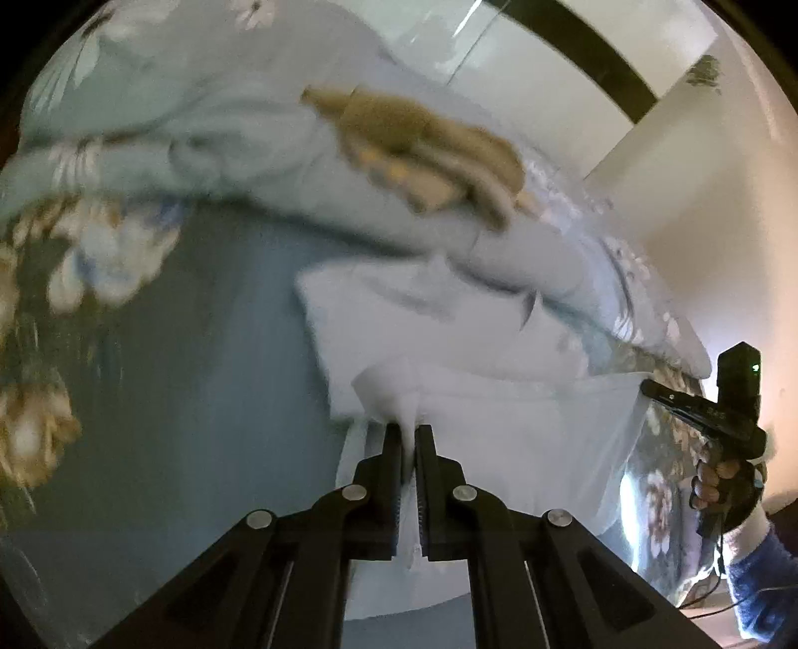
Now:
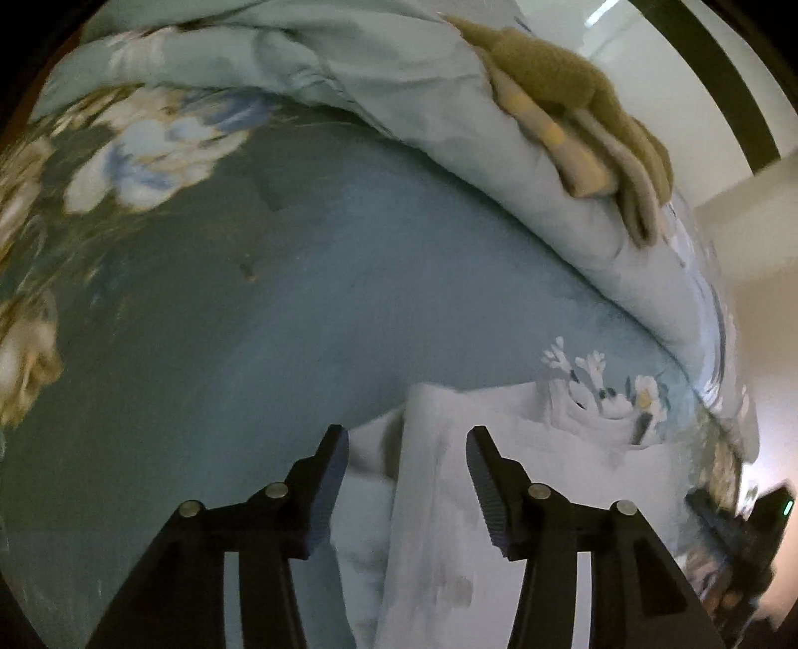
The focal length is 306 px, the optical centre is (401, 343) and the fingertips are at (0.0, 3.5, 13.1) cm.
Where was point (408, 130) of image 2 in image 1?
[288, 206]
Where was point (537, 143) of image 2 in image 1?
[385, 183]
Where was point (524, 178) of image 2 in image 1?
[379, 214]
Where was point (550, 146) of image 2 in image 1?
[394, 183]
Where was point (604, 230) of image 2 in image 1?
[457, 231]
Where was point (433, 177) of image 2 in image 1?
[314, 235]
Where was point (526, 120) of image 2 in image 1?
[372, 169]
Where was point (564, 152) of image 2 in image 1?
[407, 183]
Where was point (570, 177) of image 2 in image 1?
[418, 200]
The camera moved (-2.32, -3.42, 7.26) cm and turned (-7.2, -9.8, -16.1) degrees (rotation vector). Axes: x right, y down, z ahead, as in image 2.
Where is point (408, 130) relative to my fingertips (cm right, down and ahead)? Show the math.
Same point in image 1: (288, 206)
Lens distortion: too large to triangulate
Estimated depth ≈ 16.6 cm
Right of the camera ≈ 0.4 cm
Down from the camera ≈ -14.1 cm
Offset = (right, down, depth) - fingertips = (0.4, -14.1, 16.6) - (0.0, 3.5, 13.1) = (0.4, -17.6, 3.5) cm
Between the fingers? no
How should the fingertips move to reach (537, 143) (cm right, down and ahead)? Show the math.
Same point in image 1: (385, 183)
Lens distortion: too large to triangulate
Estimated depth ≈ 17.2 cm
Right of the camera ≈ 9.9 cm
Down from the camera ≈ -14.7 cm
Offset = (right, down, depth) - fingertips = (9.9, -14.7, 17.2) - (0.0, 3.5, 13.1) = (9.9, -18.2, 4.1) cm
Between the fingers? no
